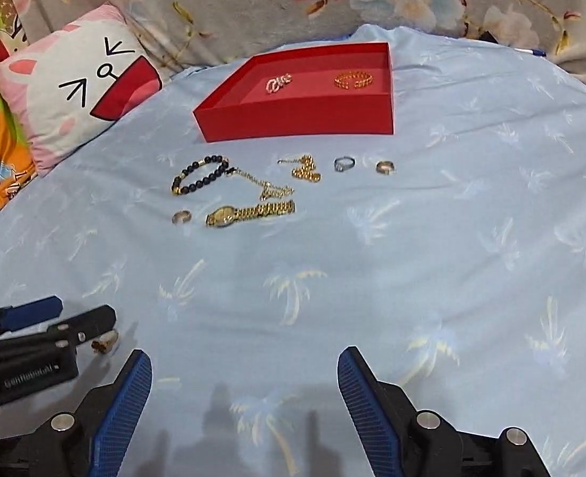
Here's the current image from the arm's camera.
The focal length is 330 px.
**Question:** Less than 20 cm from the camera: is that where pixel <4, 169> is? Return a boolean.
**Answer:** false

**Question:** in the picture how much farther away pixel <323, 132> is than pixel <391, 359>
**Answer:** 19.6 cm

**Question:** What depth would a depth sensor at the camera report for pixel <484, 326>?
**Answer:** 17.1 cm

**Question:** How far away does pixel <401, 285> sit from the point where this was shot?
**Answer:** 20.6 cm

**Question:** More than 7 cm between the camera and pixel <237, 434>? Return a boolean.
**Answer:** true

**Question:** Let me know the depth of pixel <498, 362>.
**Answer:** 15.3 cm

**Question:** how far between pixel <4, 169> and pixel <401, 285>
**Answer:** 80.8 cm

**Question:** How far is it from pixel <484, 326> over to pixel <323, 132>?
**Answer:** 27.2 cm

